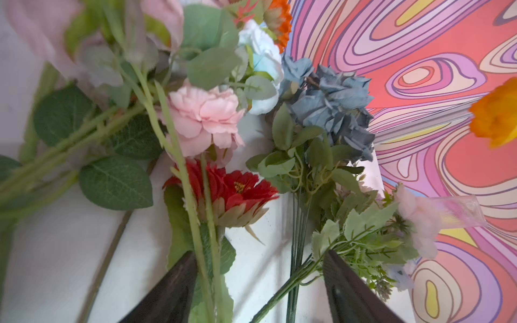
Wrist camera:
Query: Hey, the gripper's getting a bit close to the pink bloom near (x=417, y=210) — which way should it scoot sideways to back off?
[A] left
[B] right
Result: [A]
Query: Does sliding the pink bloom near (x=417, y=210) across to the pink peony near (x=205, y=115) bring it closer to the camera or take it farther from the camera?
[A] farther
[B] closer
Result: [B]
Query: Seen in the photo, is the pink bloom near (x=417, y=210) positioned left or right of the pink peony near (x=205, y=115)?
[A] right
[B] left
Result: [A]
